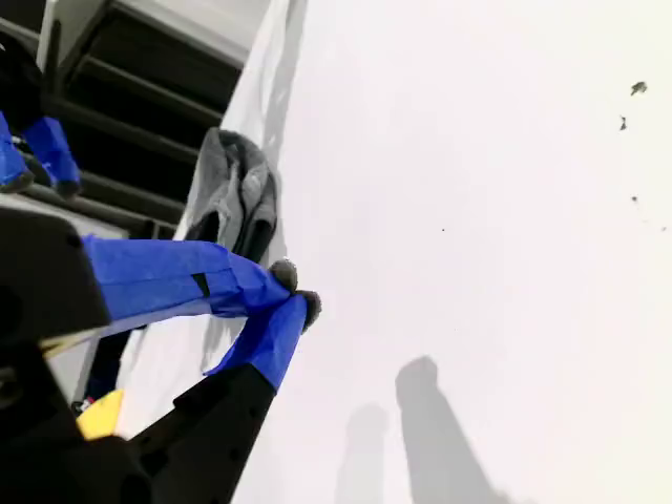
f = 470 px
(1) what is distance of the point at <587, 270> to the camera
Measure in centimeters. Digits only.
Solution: 11.3
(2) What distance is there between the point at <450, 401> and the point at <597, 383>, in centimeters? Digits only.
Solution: 4.5
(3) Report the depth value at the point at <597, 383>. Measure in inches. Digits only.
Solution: 4.1
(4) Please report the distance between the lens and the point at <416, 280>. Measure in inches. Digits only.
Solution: 6.7
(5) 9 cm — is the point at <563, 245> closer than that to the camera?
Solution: no
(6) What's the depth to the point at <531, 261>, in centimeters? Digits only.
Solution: 12.8
